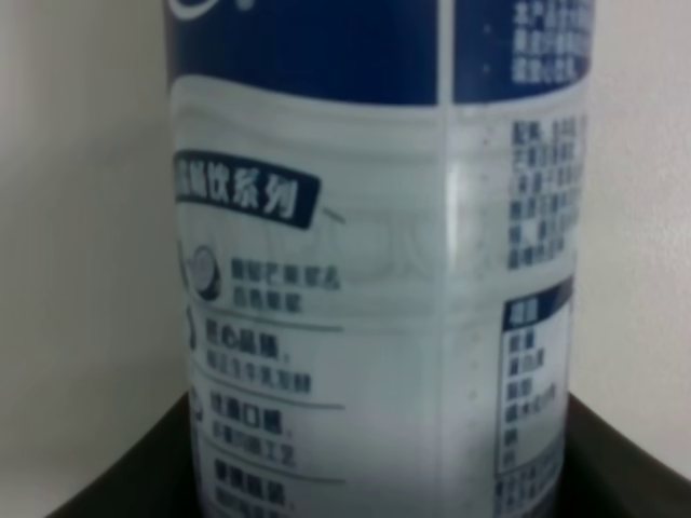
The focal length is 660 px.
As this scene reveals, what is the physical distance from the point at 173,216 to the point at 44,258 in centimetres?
2.5

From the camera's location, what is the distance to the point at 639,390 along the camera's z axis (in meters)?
0.14

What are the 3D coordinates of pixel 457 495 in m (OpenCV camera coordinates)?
(0.012, 0.026, 0.073)

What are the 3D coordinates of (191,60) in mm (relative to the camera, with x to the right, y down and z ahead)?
(-16, -21, 69)

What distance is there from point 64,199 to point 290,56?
0.08m

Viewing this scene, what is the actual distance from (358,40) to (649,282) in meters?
0.10

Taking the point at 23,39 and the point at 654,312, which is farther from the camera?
the point at 654,312

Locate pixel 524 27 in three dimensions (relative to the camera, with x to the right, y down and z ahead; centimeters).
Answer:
(1.8, -2.4, 6.7)

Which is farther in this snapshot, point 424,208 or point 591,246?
point 591,246

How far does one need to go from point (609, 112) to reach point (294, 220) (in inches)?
3.31

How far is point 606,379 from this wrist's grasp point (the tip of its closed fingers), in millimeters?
55

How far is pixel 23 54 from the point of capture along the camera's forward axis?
0.378ft

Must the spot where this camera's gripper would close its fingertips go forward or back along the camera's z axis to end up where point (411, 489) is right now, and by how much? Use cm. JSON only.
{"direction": "back", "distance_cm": 4.9}

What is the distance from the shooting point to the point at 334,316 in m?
0.07

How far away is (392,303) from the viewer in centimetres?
6.7

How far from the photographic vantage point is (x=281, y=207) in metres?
0.07

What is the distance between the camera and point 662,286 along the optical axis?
136 mm

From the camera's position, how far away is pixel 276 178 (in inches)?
2.60

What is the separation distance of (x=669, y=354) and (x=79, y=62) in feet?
0.42

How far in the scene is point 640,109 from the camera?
0.13 meters

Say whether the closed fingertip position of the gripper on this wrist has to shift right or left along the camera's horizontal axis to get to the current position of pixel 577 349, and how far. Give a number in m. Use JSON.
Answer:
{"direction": "right", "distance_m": 0.044}

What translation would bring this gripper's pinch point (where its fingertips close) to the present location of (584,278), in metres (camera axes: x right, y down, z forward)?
(0.044, -0.024, 0.014)

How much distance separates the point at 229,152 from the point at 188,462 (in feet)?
0.13

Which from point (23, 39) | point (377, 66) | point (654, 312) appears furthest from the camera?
point (654, 312)

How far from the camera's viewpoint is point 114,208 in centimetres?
12.4

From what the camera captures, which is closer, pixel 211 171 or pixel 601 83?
pixel 211 171

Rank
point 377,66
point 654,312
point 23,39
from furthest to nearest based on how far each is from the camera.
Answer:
point 654,312 → point 23,39 → point 377,66
